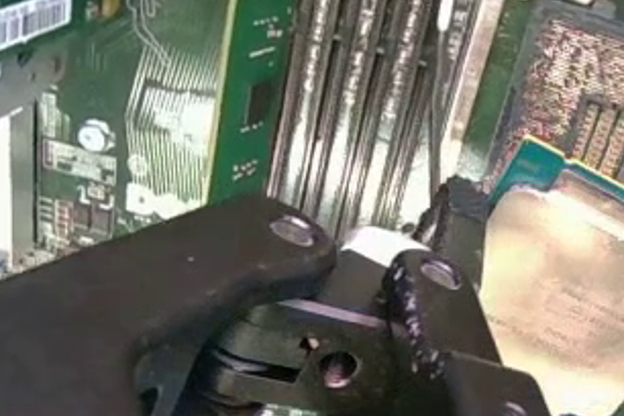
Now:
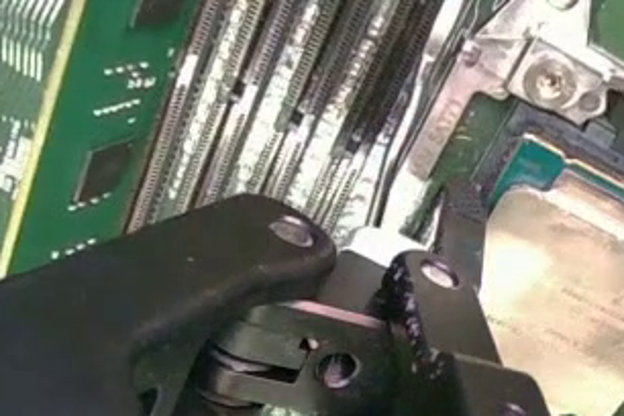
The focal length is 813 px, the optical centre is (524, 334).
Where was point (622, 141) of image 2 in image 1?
[622, 12]
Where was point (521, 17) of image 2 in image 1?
out of view
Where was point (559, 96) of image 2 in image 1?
out of view
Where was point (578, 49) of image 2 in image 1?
out of view
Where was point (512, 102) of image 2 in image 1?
out of view
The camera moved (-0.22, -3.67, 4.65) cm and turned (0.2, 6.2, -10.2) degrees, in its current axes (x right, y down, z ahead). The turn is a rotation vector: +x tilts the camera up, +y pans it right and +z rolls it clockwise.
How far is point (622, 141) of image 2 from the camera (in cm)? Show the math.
Match in image 1: (622, 12)
Lens distortion: small
With the camera's turn undone = (622, 12) rotated by (-0.2, -6.2, 10.2) degrees = (588, 33)
Shift in y = 33 - 141 = -108 px
Pixels from centre = 33 - 334 = -301 px
Depth = (focal length × move down - pixels from centre × move ahead) / shift = (813 × (-3.67) - (-301) × 4.65) / (-108) = (-2983.71 - (-1399.65)) / (-108) = -1584.06 / (-108) = 14.7 cm
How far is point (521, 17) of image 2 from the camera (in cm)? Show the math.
Match in image 1: out of view, so can't triangulate
Depth ≈ 13.1 cm
